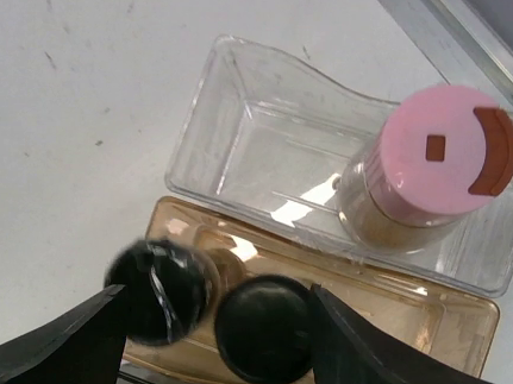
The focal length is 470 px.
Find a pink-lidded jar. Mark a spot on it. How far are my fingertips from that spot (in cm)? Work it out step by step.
Where the fingertips would meet: at (217, 299), depth ≈ 14.9 cm
Pink-lidded jar: at (442, 159), depth ≈ 15.9 cm
Ahead = object depth - fingertip depth = 15.9 - 14.9 = 1.0 cm
Right of the fingertips ≈ 7.7 cm
Down from the fingertips ≈ -4.7 cm
Straight-line distance = √(ahead² + right² + down²) = √(1.0² + 7.7² + (-4.7)²) = 9.1 cm
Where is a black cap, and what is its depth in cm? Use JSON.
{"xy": [262, 316], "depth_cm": 15.4}
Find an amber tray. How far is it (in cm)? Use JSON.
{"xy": [444, 322], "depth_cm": 24.9}
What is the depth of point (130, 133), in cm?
29.7
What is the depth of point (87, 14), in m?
0.309
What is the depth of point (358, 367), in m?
0.093
